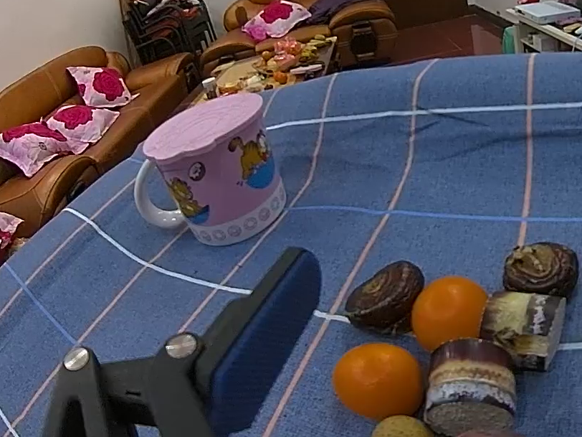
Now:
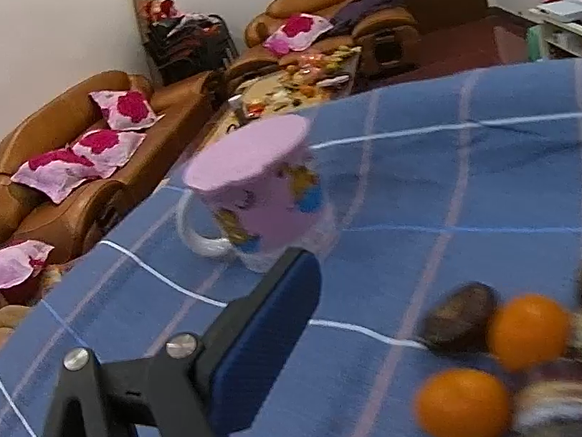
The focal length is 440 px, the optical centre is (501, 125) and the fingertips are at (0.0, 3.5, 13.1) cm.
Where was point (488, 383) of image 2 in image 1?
[404, 359]
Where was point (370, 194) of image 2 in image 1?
[320, 175]
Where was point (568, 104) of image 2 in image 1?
[518, 97]
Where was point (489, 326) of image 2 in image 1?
[414, 305]
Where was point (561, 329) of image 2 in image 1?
[477, 311]
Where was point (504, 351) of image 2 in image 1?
[420, 329]
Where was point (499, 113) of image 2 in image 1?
[449, 102]
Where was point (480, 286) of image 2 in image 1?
[407, 265]
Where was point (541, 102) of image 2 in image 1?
[492, 94]
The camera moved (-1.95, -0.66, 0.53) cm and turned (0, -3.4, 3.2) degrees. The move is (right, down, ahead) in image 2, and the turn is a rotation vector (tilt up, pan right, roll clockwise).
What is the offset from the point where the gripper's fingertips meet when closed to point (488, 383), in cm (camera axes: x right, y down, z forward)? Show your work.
Match in image 1: (404, 359)
Lens distortion: too large to triangulate
Depth ≈ 15.0 cm
Right of the camera ≈ -0.5 cm
Down from the camera ≈ 10.0 cm
Offset = (right, down, depth) - fingertips = (-0.5, 10.0, 15.0) - (0.0, 3.5, 13.1) = (-0.5, 6.5, 1.9) cm
Between the fingers? no
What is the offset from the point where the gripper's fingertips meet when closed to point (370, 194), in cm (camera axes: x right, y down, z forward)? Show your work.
Match in image 1: (320, 175)
Lens distortion: too large to triangulate
Depth ≈ 33.2 cm
Right of the camera ≈ -10.2 cm
Down from the camera ≈ 5.4 cm
Offset = (right, down, depth) - fingertips = (-10.2, 5.4, 33.2) - (0.0, 3.5, 13.1) = (-10.2, 1.9, 20.1) cm
Between the fingers? no
